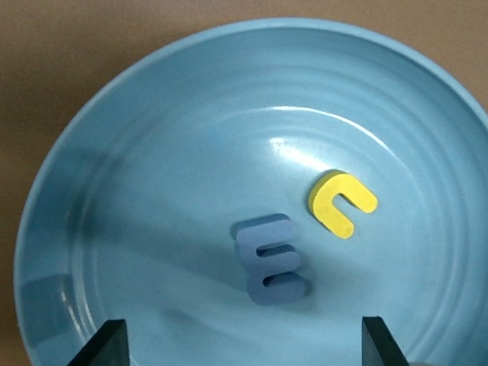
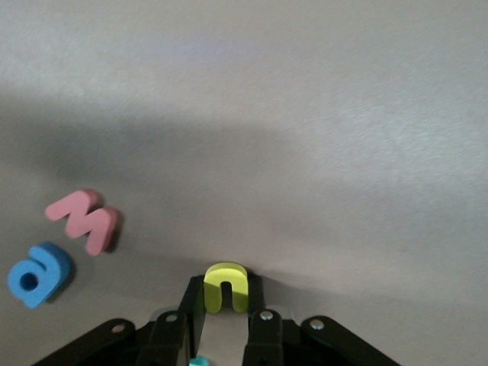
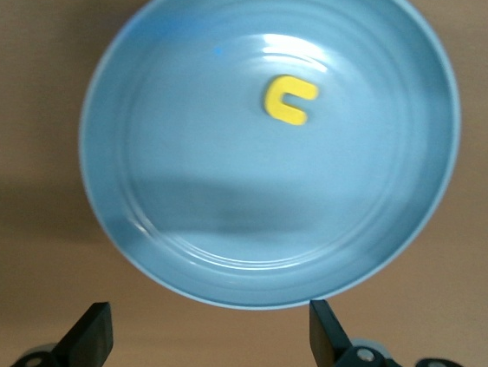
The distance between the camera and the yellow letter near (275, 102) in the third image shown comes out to 17.3 cm.
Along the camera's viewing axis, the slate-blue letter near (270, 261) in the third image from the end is 16.4 cm out.
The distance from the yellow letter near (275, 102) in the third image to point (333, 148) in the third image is 4.7 cm.
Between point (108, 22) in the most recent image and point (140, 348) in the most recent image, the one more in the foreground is point (108, 22) in the most recent image.
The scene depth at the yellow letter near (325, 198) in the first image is 15.7 cm.
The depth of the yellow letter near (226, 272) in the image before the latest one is 14.6 cm.
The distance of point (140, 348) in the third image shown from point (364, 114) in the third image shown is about 24.4 cm.
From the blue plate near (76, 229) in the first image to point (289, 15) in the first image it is 11.6 cm.
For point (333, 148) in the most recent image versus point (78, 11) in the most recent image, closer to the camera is point (78, 11) in the most recent image.
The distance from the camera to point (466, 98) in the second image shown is 13.8 cm.
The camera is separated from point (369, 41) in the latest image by 16.7 cm.
